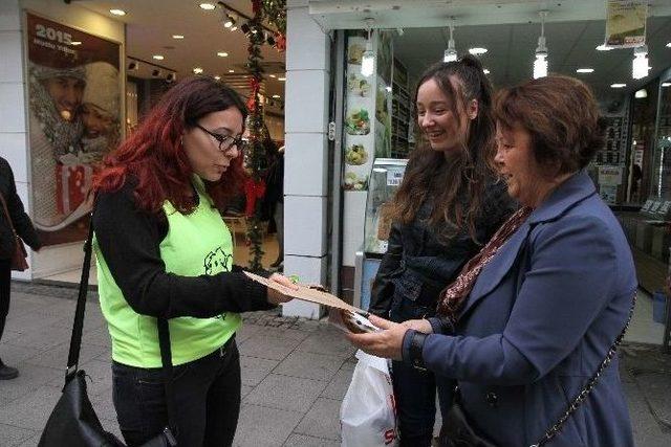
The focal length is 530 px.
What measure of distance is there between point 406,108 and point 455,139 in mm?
6133

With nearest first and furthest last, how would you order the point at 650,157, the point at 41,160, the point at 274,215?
1. the point at 41,160
2. the point at 274,215
3. the point at 650,157

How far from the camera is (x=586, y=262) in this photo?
113cm

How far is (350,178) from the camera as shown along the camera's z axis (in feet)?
16.9

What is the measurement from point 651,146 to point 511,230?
36.0 ft

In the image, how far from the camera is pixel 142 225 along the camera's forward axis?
4.62 ft

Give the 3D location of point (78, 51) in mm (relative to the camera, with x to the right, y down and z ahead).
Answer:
(-3267, -2183, 6777)

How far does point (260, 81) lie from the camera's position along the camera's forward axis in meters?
5.71

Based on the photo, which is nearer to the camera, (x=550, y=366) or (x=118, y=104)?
(x=550, y=366)

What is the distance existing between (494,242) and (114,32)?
7424mm

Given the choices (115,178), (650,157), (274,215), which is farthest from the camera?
(650,157)

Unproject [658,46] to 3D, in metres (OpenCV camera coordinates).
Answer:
(4.62, -2.53, 7.63)

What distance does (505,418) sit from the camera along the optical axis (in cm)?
129

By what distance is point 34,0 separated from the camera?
612cm

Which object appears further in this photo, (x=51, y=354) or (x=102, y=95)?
(x=102, y=95)

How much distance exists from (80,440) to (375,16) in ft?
12.6

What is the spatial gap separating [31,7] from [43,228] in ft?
8.41

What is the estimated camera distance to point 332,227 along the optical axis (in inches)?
204

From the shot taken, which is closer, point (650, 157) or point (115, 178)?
point (115, 178)

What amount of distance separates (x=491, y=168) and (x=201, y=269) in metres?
1.06

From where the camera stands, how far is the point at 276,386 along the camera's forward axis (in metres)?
3.80

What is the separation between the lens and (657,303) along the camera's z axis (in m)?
4.64

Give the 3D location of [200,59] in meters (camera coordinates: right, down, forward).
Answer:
(-2.80, -3.42, 11.09)
